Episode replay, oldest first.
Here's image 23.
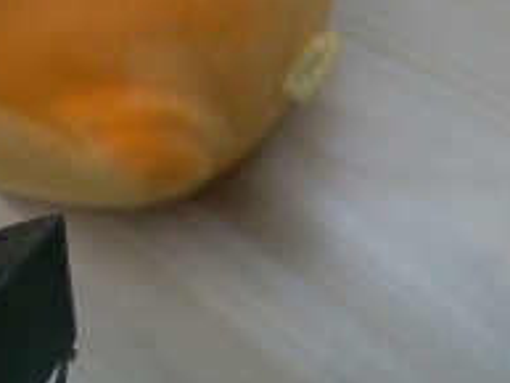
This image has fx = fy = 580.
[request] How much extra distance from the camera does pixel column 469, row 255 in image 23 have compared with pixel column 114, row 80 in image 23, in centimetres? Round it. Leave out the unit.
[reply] 4
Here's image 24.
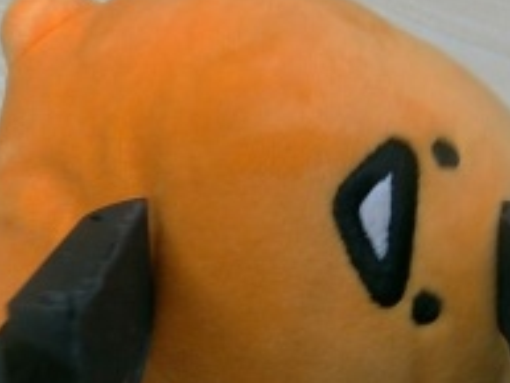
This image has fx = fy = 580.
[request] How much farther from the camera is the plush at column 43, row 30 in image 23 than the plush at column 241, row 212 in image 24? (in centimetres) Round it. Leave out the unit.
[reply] 2
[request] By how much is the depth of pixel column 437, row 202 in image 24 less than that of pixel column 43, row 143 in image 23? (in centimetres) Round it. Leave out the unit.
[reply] 3
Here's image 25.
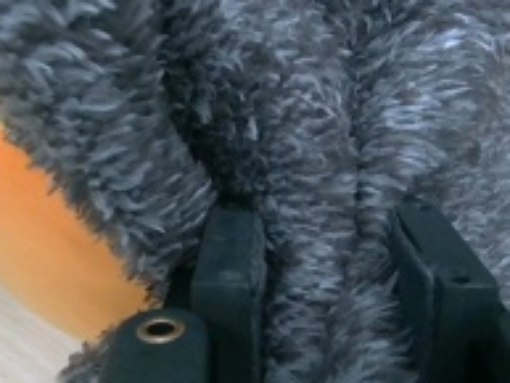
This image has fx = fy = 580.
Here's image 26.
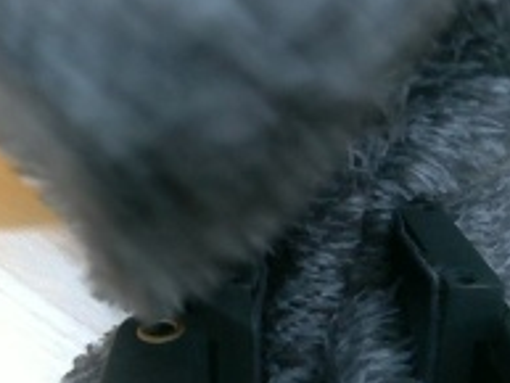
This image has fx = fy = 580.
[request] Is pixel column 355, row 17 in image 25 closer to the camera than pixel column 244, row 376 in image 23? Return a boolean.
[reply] True
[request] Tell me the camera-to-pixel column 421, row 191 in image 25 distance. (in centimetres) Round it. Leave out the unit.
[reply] 10
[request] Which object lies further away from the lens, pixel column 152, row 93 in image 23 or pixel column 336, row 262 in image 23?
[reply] pixel column 336, row 262 in image 23
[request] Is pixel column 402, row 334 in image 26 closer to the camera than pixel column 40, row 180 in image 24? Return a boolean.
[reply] True
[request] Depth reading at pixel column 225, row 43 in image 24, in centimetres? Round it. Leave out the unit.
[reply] 10
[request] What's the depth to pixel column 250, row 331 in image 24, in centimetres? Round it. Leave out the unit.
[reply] 9
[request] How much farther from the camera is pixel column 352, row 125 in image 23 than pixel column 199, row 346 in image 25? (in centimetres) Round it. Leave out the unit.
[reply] 11
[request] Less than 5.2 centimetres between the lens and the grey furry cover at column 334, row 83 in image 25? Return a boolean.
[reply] False
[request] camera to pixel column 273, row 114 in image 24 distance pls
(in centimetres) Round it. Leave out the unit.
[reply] 9
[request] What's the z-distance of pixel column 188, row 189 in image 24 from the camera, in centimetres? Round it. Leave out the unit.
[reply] 9
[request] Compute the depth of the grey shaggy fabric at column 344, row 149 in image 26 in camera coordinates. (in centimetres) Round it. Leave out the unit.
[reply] 9
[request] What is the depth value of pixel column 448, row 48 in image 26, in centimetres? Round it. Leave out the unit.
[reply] 10
